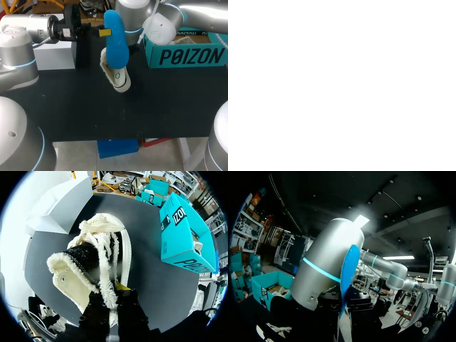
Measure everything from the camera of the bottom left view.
Operator: Checking: how far is pixel (78, 202) from my camera right now (centimetres)?
Robot: 24.9cm.
Operator: I'd like the distance from the camera to pixel (63, 244). Give it in centimetres.
Robot: 26.0cm.
Operator: What is the depth value of pixel (138, 201) (centimetres)?
Robot: 31.6cm.
Operator: How far is pixel (63, 244) away from pixel (126, 197) (centimetres)?
Robot: 39.6cm.
Operator: pixel (158, 271) further than 50cm from cam
Answer yes or no.
Robot: No.
Operator: I want to know how far pixel (83, 218) is from the camera. Give it in centimetres.
Robot: 28.6cm.
